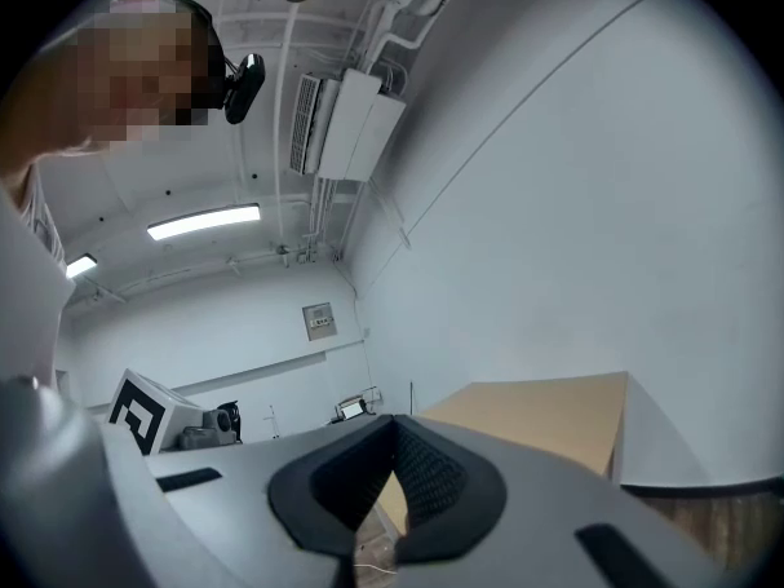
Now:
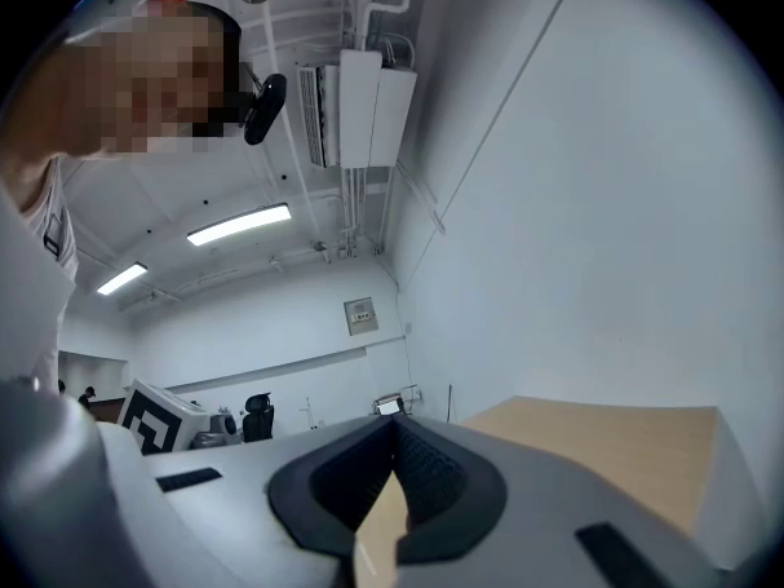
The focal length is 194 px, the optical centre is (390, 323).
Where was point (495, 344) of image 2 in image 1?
[453, 341]
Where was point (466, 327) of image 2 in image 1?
[427, 329]
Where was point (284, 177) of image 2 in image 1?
[255, 176]
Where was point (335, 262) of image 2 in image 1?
[293, 267]
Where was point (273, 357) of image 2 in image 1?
[228, 364]
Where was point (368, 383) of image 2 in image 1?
[329, 387]
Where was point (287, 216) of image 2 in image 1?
[256, 217]
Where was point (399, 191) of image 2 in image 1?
[366, 204]
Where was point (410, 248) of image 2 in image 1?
[372, 258]
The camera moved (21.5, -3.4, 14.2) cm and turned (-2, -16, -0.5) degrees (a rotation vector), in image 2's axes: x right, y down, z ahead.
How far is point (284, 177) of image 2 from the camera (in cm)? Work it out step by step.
Same point in image 1: (255, 176)
Lens distortion: too large to triangulate
Depth ~ 179.5 cm
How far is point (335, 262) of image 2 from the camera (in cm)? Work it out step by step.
Same point in image 1: (293, 267)
Lens distortion: too large to triangulate
Depth ~ 315.4 cm
